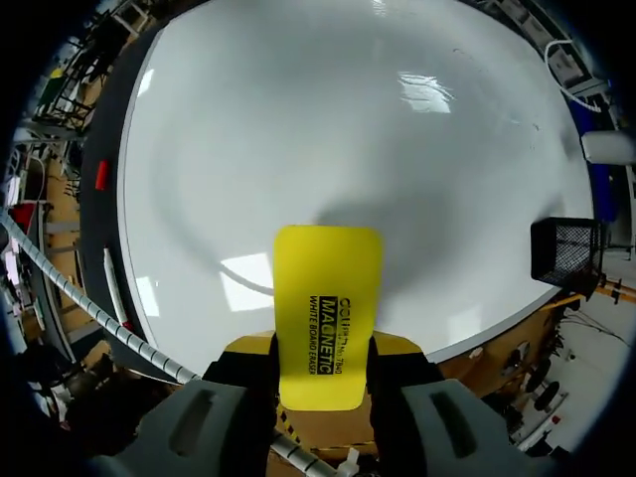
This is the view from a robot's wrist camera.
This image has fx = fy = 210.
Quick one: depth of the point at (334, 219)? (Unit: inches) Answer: Depth: 6.1 in.
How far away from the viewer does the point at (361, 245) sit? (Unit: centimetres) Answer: The depth is 8.9 cm.
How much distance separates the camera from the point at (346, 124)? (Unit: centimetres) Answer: 14.9 cm or so.
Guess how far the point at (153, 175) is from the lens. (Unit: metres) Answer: I'd say 0.151 m.
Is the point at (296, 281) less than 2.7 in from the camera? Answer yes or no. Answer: No
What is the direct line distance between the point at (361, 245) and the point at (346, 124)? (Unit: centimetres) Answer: 11.3 cm
